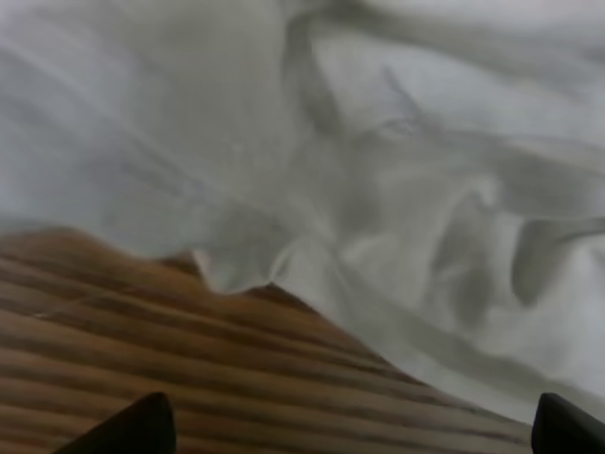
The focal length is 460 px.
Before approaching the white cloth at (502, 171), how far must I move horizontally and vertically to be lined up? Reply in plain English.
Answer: 38 mm to the right and 40 mm up to line up with the white cloth at (502, 171).
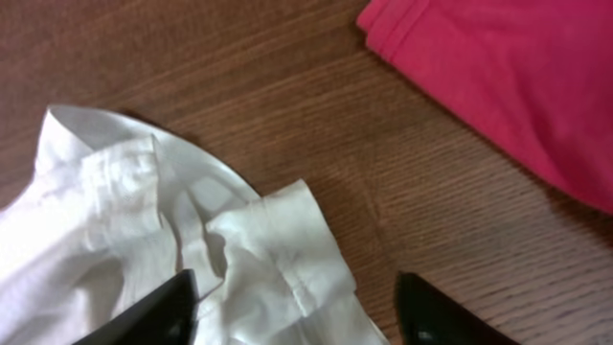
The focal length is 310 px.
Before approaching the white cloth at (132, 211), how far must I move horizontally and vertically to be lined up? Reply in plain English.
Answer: 73 mm to the left and 1 mm up to line up with the white cloth at (132, 211).
